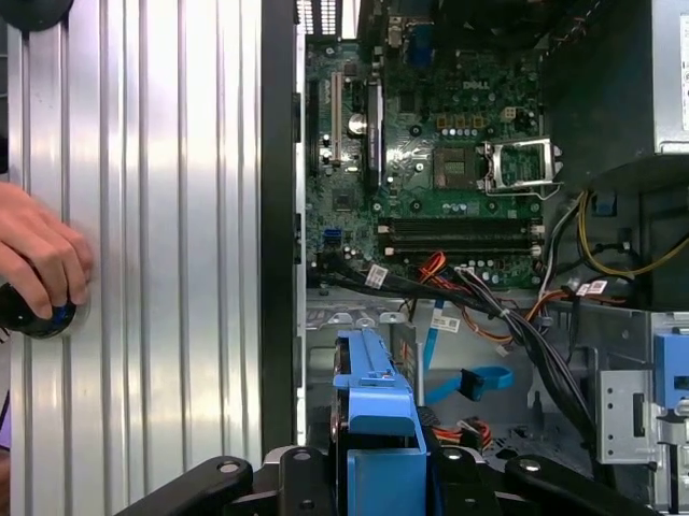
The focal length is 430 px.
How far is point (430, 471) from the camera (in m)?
0.110
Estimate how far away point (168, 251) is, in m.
0.432
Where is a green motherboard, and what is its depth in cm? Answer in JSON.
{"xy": [426, 204], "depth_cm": 41.9}
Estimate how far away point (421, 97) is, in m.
0.422
